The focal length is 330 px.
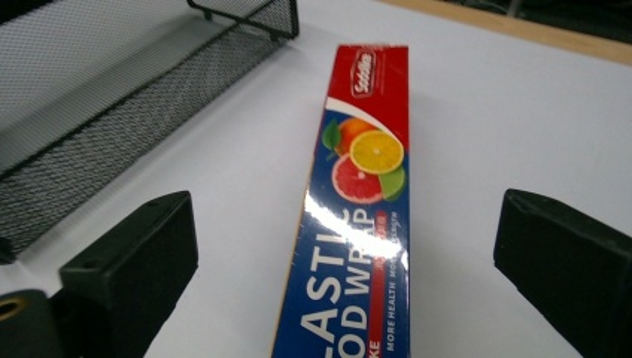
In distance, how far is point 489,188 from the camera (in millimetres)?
226

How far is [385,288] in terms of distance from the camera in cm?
13.4

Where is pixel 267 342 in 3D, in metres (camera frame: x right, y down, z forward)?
(-0.026, 0.090, 0.177)

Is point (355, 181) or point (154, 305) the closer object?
point (154, 305)

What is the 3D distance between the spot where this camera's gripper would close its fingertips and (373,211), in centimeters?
4.9

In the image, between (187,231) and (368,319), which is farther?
(368,319)

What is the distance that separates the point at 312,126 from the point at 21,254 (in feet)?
0.740

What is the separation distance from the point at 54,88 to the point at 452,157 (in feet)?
1.296

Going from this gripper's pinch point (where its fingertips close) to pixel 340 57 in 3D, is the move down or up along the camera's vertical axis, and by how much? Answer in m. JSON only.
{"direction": "up", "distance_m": 0.095}

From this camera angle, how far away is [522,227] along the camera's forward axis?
0.081 metres

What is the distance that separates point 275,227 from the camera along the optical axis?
0.719 feet

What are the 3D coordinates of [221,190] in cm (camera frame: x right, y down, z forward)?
(-7.0, 0.8, 24.0)

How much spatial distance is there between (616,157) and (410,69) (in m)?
0.173

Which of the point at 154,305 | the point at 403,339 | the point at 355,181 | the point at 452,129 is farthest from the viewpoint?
the point at 452,129

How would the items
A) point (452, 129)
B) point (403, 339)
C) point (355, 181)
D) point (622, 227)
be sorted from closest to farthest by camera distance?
1. point (403, 339)
2. point (355, 181)
3. point (622, 227)
4. point (452, 129)

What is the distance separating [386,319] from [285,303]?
41 mm

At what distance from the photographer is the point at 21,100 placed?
32.8 centimetres

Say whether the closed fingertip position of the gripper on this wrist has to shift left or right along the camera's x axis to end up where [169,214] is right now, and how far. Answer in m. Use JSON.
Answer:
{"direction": "left", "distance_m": 0.043}

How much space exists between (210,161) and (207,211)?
1.79 inches

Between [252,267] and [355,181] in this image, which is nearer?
[355,181]

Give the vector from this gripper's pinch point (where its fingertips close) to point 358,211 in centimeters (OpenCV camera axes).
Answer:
(1.2, 0.9, 4.5)

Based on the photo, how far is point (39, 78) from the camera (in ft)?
1.151

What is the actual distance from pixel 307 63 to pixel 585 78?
0.250 meters

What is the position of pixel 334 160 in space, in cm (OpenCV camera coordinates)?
(1.0, -1.0, 17.8)

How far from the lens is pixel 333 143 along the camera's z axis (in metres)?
0.185

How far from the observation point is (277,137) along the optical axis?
0.267 m

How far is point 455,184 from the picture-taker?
0.754 ft
